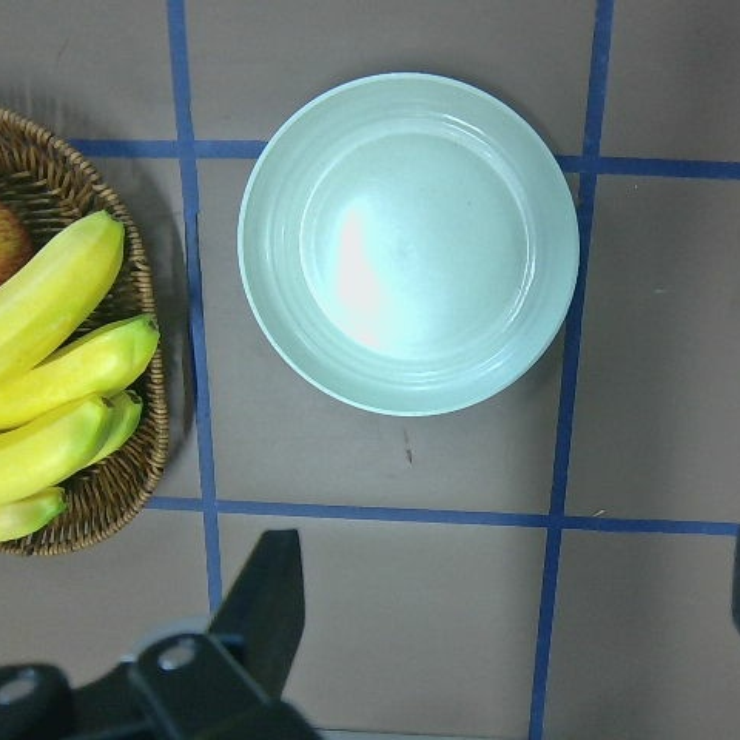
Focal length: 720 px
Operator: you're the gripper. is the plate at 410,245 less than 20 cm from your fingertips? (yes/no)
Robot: no
